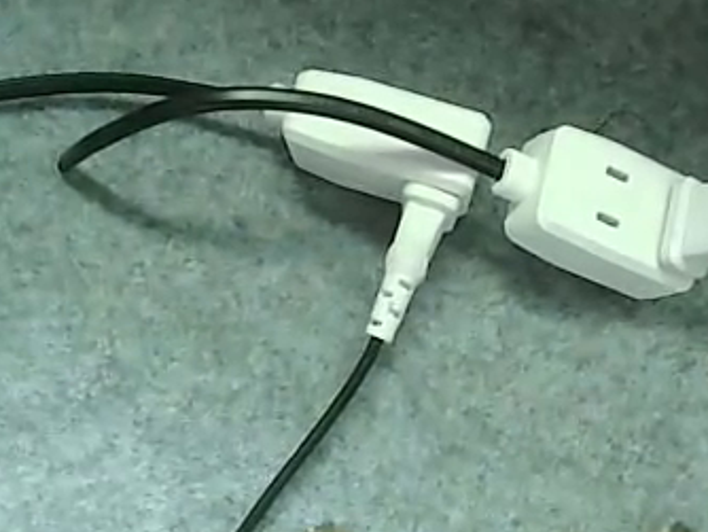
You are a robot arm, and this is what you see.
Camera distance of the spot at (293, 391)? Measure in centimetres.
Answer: 24.2 cm
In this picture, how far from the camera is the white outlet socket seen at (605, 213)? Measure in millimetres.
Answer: 228 mm
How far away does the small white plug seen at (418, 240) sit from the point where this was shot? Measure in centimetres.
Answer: 23.3 cm
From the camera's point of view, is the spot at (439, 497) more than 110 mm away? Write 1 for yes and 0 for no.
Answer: 1
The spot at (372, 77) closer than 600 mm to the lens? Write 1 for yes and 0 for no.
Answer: 1
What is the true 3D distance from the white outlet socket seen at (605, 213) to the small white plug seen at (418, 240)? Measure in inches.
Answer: 1.8 in
